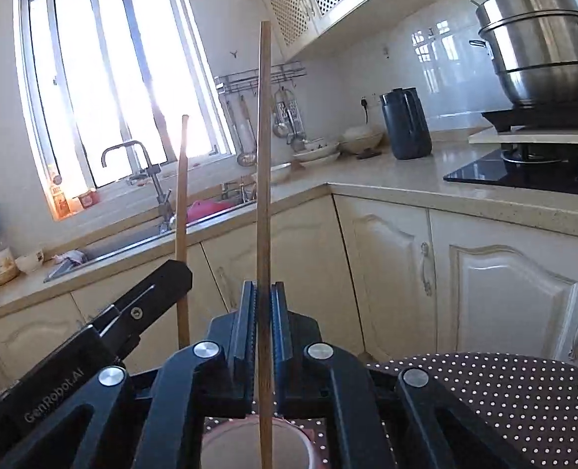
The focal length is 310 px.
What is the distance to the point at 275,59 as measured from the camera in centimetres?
134.7

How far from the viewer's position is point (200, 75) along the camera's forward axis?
1.301 meters

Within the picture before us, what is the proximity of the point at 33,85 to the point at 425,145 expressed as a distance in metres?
1.745

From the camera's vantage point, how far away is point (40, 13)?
896 millimetres

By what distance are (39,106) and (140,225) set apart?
0.821 meters

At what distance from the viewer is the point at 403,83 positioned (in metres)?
1.173

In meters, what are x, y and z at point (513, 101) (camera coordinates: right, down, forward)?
(0.497, -0.272, 0.487)

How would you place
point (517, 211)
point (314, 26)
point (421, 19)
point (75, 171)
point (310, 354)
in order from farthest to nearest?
point (75, 171)
point (314, 26)
point (421, 19)
point (517, 211)
point (310, 354)

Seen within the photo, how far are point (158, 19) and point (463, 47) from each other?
142.5 cm

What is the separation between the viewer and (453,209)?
1.697 feet

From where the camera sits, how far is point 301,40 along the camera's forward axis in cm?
115.7

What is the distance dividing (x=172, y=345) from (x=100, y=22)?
1.550m

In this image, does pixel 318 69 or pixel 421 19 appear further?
pixel 318 69

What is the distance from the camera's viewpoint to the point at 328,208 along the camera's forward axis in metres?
0.958

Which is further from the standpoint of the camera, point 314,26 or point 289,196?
point 314,26

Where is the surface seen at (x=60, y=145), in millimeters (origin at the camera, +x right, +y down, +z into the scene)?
(-1089, -415, 1130)

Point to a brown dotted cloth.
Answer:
(536, 415)

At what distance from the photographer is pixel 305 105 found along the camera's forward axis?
144.8 centimetres
